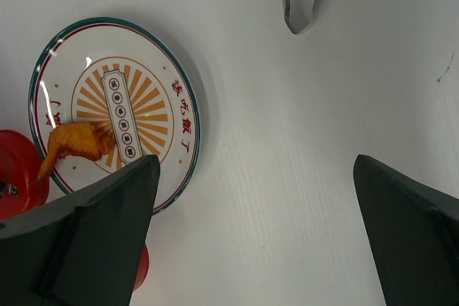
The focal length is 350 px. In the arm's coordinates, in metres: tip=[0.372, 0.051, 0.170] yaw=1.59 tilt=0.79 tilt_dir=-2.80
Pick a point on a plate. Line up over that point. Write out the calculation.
Plate: pixel (105, 73)
Spot straight below the gripper: (313, 117)
Offset right in the image ≈ -0.206 m
Offset up in the image ≈ 0.040 m
Image right, in the arm's axes = (cos(yaw), sin(yaw)) = (cos(1.59), sin(1.59)) = (-0.019, 1.000)
Image up, in the arm's axes = (-sin(yaw), cos(yaw)) = (-1.000, -0.019)
Move = offset right × image right + offset up × image up = -0.206 × (-0.019, 1.000) + 0.040 × (-1.000, -0.019) = (-0.036, -0.207) m
Target = tip + move = (0.372, 0.051) + (-0.036, -0.207) = (0.336, -0.156) m
Distance to move = √((-0.036)² + (-0.207)²) = 0.210 m
Lined up before the move (within 0.02 m)? 0.210 ≥ 0.02, so no
